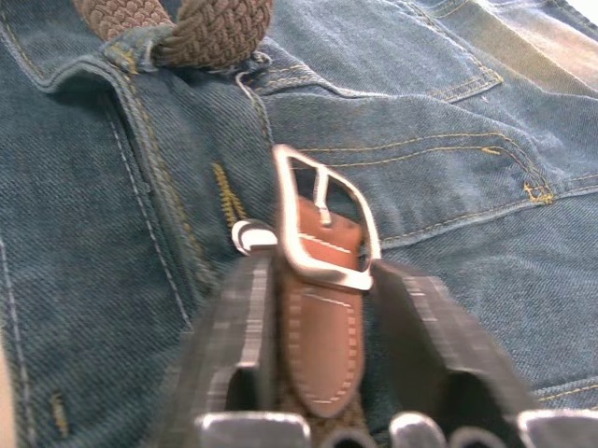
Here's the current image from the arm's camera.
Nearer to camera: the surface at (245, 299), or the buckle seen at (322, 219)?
surface at (245, 299)

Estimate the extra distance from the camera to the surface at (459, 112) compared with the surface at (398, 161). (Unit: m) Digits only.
0.03

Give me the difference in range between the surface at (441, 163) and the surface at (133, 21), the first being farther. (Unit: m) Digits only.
0.03

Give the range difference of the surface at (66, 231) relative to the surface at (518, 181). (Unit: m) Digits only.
-0.07

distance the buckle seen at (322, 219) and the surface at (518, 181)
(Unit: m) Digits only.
0.11

